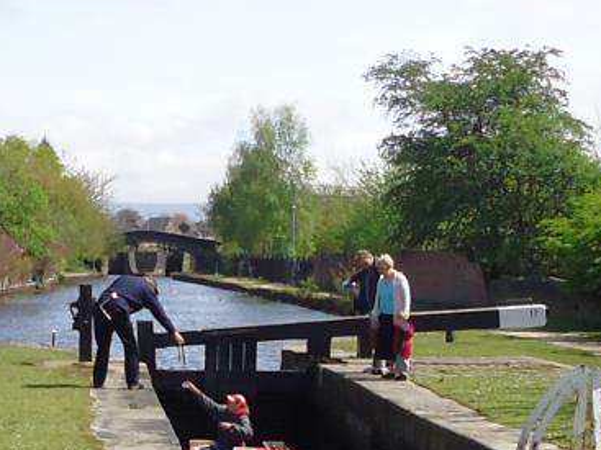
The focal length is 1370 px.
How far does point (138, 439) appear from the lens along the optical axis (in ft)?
46.5

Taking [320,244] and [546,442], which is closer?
[546,442]

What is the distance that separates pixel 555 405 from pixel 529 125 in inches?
1179

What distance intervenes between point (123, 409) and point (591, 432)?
19.7 ft

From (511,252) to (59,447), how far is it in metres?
30.3

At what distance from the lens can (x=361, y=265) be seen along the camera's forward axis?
22.9 m

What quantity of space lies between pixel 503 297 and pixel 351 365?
61.7 ft

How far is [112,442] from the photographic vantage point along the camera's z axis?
13867mm

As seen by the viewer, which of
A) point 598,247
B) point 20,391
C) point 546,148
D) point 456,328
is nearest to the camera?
point 20,391

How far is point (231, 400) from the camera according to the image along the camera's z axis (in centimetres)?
1761

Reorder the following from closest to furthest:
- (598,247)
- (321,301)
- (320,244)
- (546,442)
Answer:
(546,442), (598,247), (321,301), (320,244)

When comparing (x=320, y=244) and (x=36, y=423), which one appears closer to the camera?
(x=36, y=423)

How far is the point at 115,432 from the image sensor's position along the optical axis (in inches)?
572

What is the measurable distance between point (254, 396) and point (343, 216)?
5155 centimetres

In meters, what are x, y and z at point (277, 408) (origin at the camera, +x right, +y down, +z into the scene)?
(-0.39, 3.15, 23.62)

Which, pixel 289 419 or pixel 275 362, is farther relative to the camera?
pixel 275 362

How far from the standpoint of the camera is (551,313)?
3599 centimetres

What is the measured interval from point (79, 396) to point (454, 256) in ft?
94.5

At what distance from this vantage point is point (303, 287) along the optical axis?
72.3m

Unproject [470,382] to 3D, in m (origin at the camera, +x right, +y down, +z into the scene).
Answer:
(2.40, 2.22, 19.36)

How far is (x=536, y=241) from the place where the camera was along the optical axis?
41663 millimetres

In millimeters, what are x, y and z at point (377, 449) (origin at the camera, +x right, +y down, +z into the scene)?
(1035, 3016, 18488)

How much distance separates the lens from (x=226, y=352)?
2329cm
